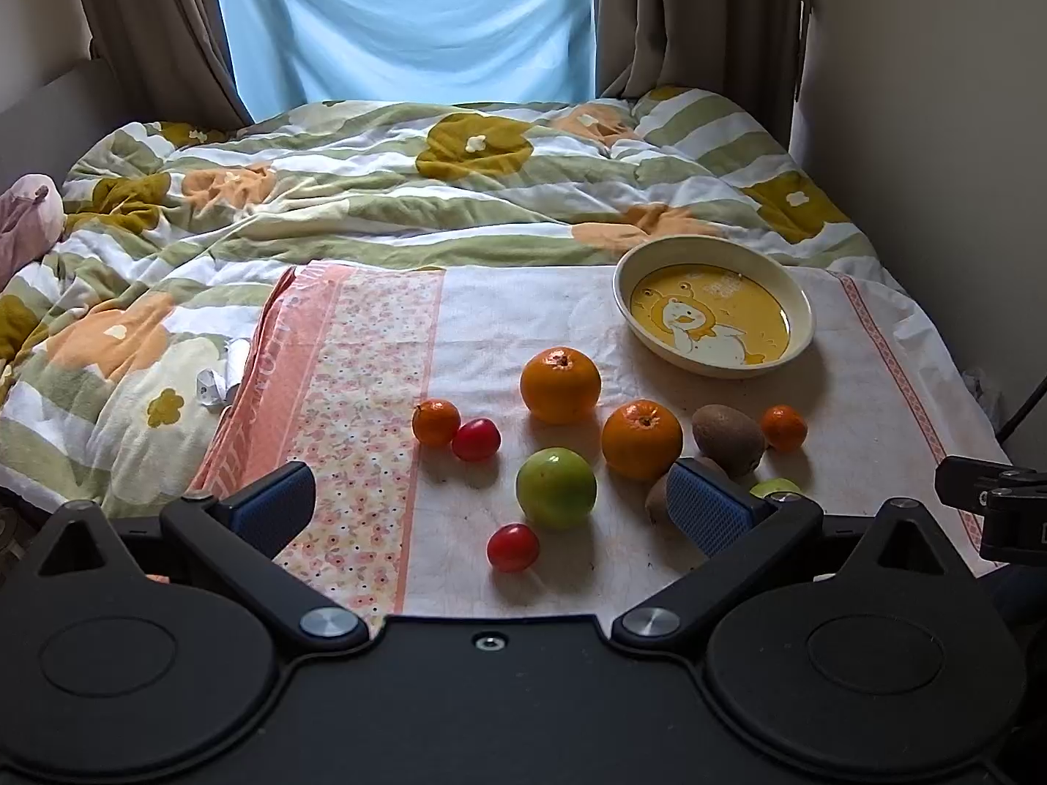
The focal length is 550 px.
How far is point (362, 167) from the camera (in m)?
1.13
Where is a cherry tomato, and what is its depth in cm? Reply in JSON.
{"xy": [512, 548], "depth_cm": 32.2}
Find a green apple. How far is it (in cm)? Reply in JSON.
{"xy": [556, 487], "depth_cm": 33.2}
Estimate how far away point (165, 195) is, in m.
1.03
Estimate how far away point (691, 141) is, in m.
1.16
